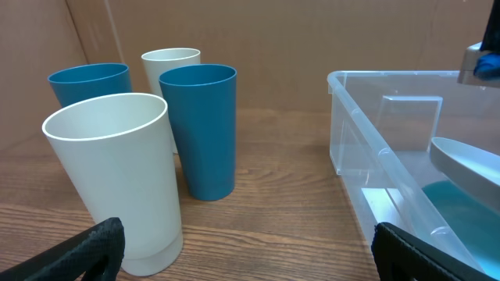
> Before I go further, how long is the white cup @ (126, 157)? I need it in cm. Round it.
18 cm
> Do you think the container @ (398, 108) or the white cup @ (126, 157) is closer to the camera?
the white cup
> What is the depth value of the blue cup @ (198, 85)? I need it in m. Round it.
0.25 m
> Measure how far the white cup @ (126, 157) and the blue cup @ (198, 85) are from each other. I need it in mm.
107 mm
